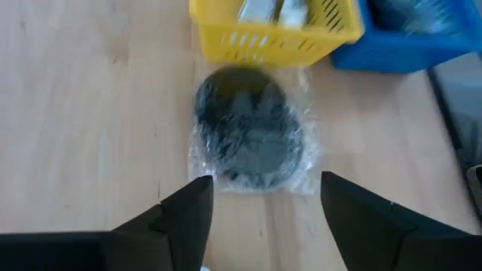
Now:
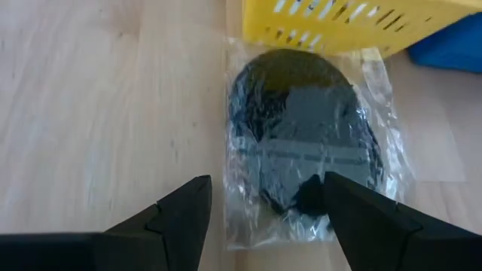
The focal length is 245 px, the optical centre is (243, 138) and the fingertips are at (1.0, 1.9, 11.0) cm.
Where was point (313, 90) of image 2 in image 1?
[254, 96]
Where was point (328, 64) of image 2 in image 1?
[265, 76]
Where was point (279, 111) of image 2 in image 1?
[228, 111]
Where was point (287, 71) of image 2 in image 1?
[235, 83]
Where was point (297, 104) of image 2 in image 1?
[242, 105]
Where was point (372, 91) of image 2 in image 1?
[296, 93]
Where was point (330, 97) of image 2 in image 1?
[265, 100]
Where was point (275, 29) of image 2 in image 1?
[226, 52]
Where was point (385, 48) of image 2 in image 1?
[304, 62]
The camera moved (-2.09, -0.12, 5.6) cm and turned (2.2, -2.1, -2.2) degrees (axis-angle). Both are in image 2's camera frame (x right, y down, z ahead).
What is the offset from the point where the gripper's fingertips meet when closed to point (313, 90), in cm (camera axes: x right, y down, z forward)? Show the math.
In image 1: (254, 96)
Lens distortion: small
Without the rotation = (254, 96) rotated by (-2.2, 2.1, 2.2) degrees = (264, 106)
Disparity in x = 264 - 313 = -49 px
Pixels from centre = 264 - 243 = 21 px
Depth = (focal length * move right - pixels from centre * move ahead) / disparity = (245 * (-2.09) - 21 * 5.6) / (-49) = (-512.05 - 117.6) / (-49) = -629.65 / (-49) = 12.8 cm
Right of the camera = (x - centre x) * depth / focal length = (313 - 243) * 12.8 / 245 = 3.7 cm
Down from the camera = (y - centre y) * depth / focal length = (90 - 138) * 12.8 / 245 = -2.5 cm
From the fingertips = (right, down, depth) - fingertips = (3.7, -2.5, 12.8) - (1.0, 1.9, 11.0) = (2.7, -4.4, 1.8) cm
Between the fingers? no
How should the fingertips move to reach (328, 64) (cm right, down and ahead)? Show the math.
In image 1: (265, 76)
Lens distortion: small
Without the rotation = (265, 76) rotated by (-2.2, 2.1, 2.2) degrees = (276, 87)
Disparity in x = 276 - 328 = -52 px
Pixels from centre = 276 - 243 = 33 px
Depth = (focal length * move right - pixels from centre * move ahead) / disparity = (245 * (-2.09) - 33 * 5.6) / (-52) = (-512.05 - 184.8) / (-52) = -696.85 / (-52) = 13.4 cm
Right of the camera = (x - centre x) * depth / focal length = (328 - 243) * 13.4 / 245 = 4.6 cm
Down from the camera = (y - centre y) * depth / focal length = (64 - 138) * 13.4 / 245 = -4.0 cm
From the fingertips = (right, down, depth) - fingertips = (4.6, -4.0, 13.4) - (1.0, 1.9, 11.0) = (3.6, -5.9, 2.4) cm
Between the fingers? no
